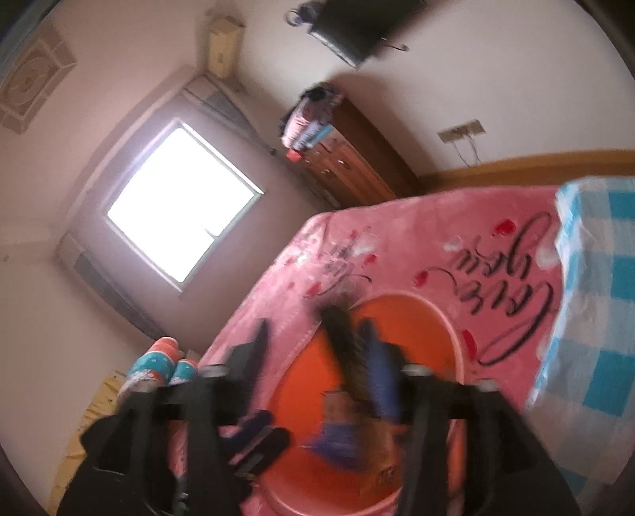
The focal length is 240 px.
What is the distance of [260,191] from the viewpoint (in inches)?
96.31

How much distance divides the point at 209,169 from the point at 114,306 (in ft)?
6.07

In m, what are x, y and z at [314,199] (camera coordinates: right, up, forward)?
(-0.065, 0.704, 2.649)

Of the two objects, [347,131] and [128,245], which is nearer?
[347,131]

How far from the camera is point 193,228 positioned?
2.34m

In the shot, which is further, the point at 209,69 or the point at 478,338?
the point at 209,69

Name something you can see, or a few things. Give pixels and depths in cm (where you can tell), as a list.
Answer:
- bin [437,314]: 15.7 cm
- dark blurred wrapper [345,345]

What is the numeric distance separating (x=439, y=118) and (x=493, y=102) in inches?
16.32

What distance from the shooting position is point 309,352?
0.26 meters

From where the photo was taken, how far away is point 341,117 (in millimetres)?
1548

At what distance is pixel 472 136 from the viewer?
1131 millimetres

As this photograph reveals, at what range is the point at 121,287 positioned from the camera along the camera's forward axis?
2025mm

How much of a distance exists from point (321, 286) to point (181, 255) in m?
2.10

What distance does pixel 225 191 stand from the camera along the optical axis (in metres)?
2.41

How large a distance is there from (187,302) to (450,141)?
2779 millimetres

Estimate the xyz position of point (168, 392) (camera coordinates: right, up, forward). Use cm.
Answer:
(-5.4, -4.6, 6.5)

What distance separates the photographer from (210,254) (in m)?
2.36

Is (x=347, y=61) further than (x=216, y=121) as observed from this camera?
No
